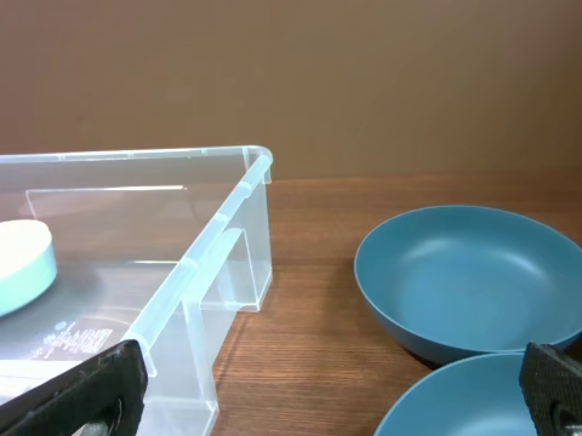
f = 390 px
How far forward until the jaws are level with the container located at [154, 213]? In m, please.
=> 0.306 m
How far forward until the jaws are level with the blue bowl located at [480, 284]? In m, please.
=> 0.249 m
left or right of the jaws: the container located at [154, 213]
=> Left
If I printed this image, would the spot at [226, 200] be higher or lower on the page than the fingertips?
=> Higher
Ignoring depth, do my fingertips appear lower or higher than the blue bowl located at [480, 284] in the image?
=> Lower
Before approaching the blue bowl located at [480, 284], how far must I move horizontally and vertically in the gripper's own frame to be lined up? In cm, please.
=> Right: 13.2 cm, down: 14.7 cm
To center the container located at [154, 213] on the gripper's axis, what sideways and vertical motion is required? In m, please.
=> Left: 0.202 m, down: 0.098 m
